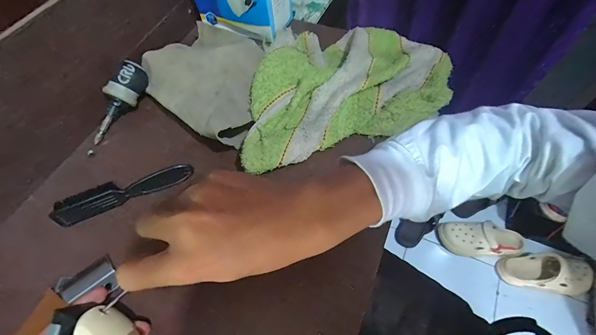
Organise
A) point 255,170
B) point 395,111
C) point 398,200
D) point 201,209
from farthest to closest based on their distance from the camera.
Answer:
point 395,111, point 255,170, point 398,200, point 201,209

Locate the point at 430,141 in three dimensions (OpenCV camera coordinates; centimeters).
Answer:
(10.5, -2.0, 23.4)

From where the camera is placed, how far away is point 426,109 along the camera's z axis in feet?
1.122

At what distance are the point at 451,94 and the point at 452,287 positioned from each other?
33.55 inches

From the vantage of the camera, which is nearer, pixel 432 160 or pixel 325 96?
pixel 432 160

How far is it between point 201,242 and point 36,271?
0.230 meters

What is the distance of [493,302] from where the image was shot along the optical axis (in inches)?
36.79

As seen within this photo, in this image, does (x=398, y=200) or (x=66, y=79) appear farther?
(x=66, y=79)

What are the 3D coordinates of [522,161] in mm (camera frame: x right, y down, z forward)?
(180, -5, 238)

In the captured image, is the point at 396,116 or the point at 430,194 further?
the point at 396,116

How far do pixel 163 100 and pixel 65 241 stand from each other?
7.13 inches

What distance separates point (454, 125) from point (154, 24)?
15.52 inches

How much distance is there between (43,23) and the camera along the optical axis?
11.45 inches

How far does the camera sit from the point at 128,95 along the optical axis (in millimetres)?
360

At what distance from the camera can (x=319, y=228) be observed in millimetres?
199

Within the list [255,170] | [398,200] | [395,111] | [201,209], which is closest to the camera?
[201,209]

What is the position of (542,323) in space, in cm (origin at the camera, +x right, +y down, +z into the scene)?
(74.8, 47.6, 90.3)

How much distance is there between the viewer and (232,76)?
0.358 m

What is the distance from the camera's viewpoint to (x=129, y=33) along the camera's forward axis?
1.236 ft

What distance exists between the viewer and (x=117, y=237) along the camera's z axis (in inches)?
11.56

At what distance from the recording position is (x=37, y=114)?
30.9cm

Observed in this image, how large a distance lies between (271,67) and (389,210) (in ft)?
0.714

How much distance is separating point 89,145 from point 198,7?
10.04 inches
